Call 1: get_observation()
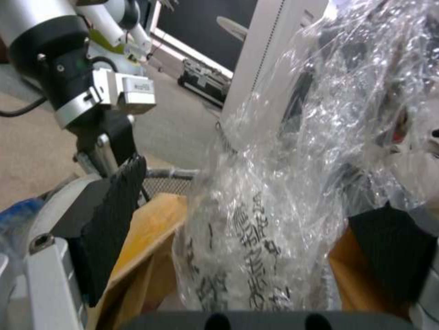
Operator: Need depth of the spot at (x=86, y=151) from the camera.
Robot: 23 cm
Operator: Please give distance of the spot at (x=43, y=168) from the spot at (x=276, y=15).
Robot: 137 cm
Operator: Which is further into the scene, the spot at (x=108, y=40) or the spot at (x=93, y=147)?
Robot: The spot at (x=108, y=40)
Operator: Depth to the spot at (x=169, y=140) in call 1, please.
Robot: 134 cm
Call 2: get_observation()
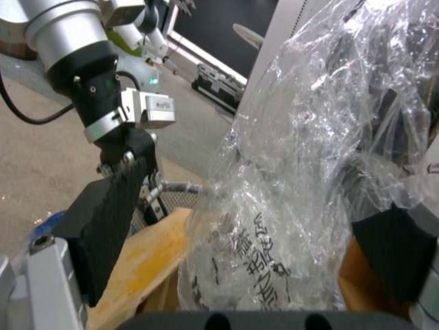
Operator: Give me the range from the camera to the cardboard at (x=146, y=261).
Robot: 20 cm
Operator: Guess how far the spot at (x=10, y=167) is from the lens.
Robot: 62 cm
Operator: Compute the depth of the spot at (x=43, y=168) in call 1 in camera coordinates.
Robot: 69 cm
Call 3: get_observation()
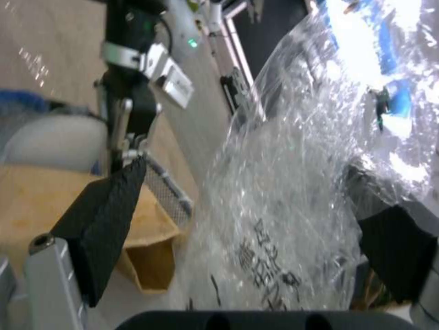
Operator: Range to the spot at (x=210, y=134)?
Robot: 171 cm
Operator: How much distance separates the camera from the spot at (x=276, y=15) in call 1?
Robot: 141 cm
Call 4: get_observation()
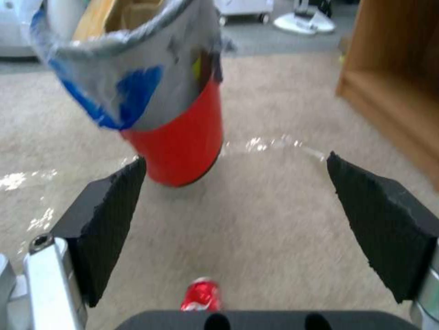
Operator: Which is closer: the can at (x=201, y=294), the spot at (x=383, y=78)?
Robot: The can at (x=201, y=294)
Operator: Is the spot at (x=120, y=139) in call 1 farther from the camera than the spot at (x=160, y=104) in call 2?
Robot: Nope
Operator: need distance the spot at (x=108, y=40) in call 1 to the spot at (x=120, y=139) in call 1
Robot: 99 cm
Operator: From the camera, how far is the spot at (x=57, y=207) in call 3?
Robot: 16 cm
